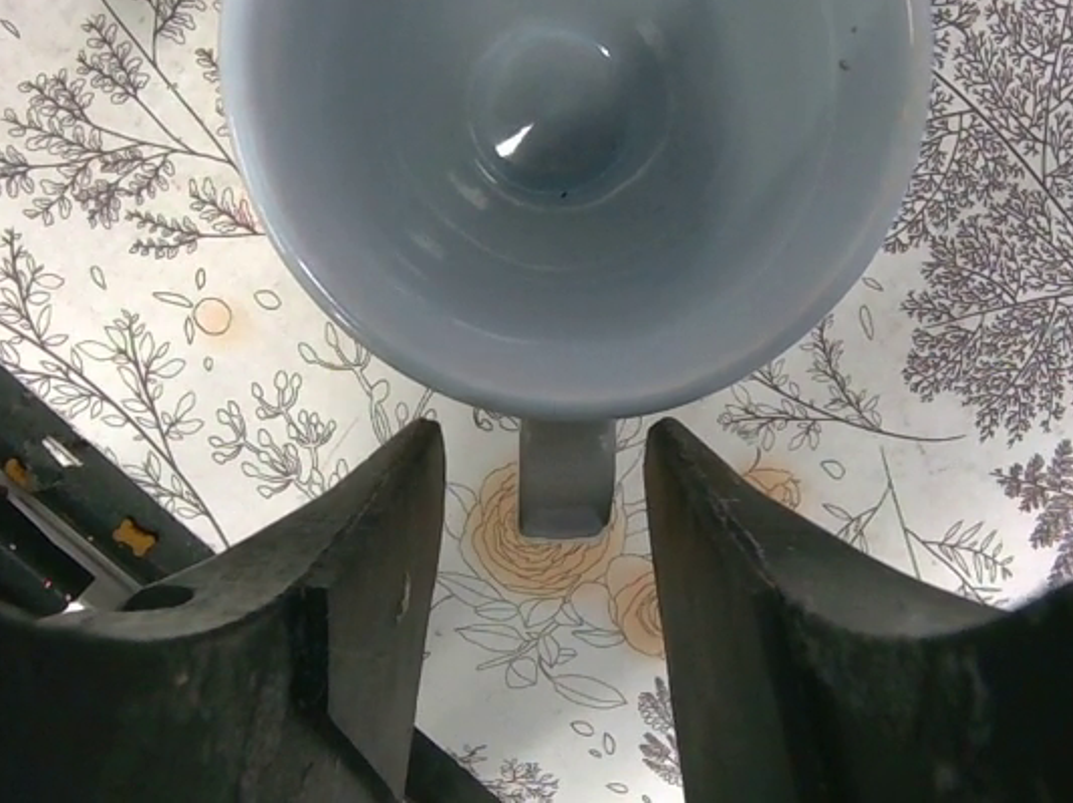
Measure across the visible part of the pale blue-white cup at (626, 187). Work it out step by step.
Actual span ≈ 7.9 cm
Edge pixels: (250, 187), (902, 187)
Span in pixels = 902 − 250 = 652 px
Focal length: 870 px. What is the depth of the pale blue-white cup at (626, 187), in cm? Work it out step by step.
Depth = focal length × actual span ÷ span in pixels = 870 × 7.9 ÷ 652 = 10.5 cm
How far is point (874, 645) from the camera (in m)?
0.04
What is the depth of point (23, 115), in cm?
19.7
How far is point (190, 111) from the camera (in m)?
0.20
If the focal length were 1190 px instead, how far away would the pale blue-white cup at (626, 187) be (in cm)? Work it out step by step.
Depth = focal length × actual span ÷ span in pixels = 1190 × 7.9 ÷ 652 = 14.4 cm
